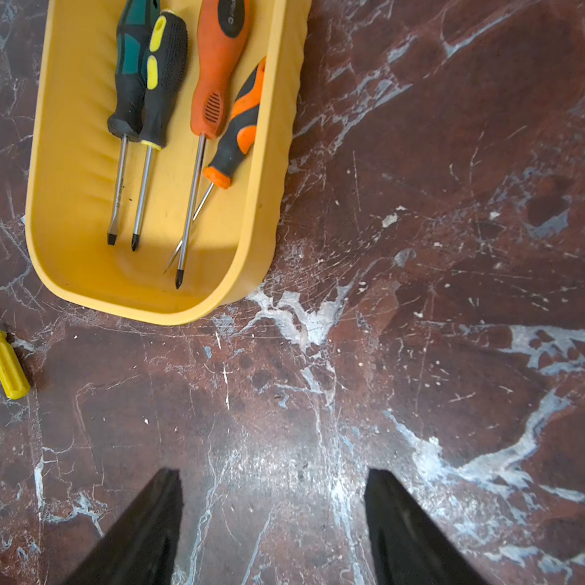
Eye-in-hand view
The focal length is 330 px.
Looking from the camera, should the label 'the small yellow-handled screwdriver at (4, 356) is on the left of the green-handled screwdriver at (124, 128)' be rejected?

no

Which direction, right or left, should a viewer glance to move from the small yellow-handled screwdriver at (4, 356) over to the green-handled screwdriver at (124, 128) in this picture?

right

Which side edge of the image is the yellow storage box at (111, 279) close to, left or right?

left

